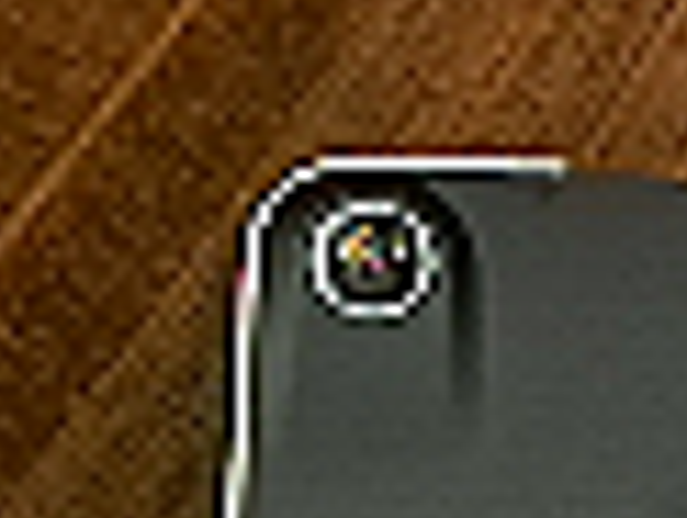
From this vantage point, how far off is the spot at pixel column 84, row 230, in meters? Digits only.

0.737

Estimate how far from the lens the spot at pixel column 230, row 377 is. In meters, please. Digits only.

0.447

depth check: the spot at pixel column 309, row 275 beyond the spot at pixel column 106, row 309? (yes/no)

no

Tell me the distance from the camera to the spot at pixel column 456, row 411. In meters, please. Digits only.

0.431

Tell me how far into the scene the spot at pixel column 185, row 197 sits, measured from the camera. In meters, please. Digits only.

0.747

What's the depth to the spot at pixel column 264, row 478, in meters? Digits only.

0.420

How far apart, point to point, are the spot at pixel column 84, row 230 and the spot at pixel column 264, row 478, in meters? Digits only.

0.364

